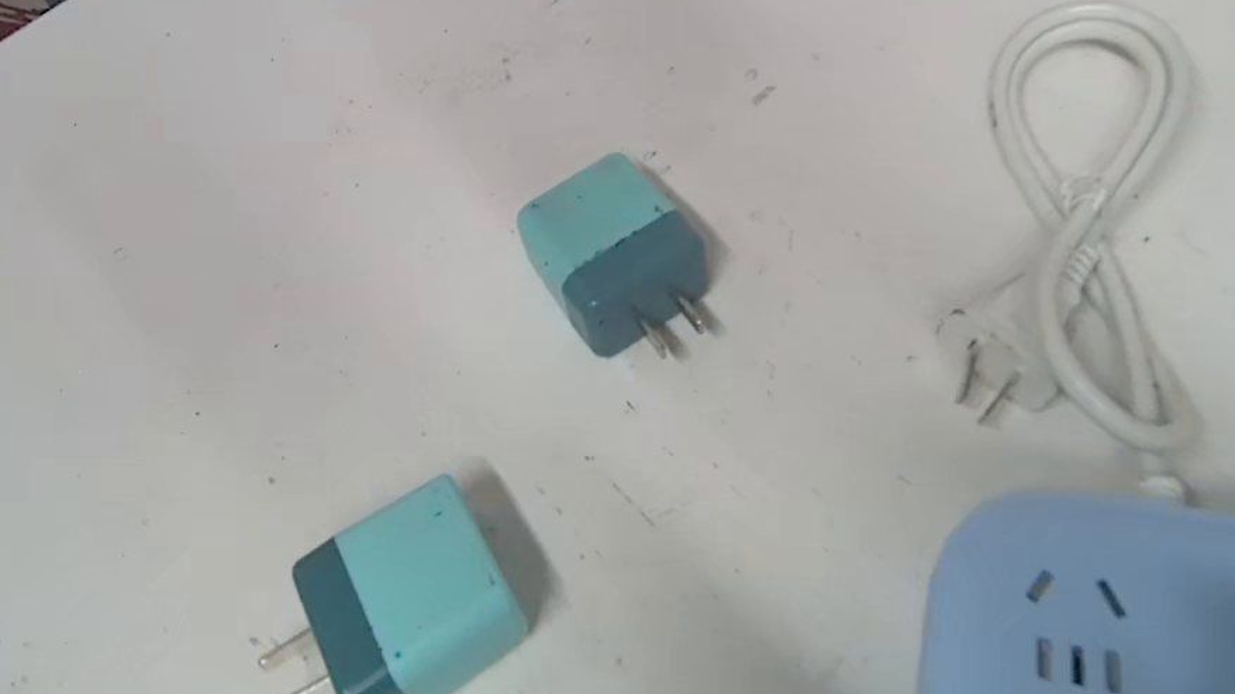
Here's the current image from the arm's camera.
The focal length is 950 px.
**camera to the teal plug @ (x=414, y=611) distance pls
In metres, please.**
0.222 metres, roughly.

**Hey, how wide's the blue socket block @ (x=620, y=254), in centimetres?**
Around 4.2 centimetres, I'd say.

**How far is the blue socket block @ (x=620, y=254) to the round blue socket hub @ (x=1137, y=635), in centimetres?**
Straight line: 14.8 centimetres.

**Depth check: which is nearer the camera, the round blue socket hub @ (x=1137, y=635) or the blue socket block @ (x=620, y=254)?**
The round blue socket hub sits closer.

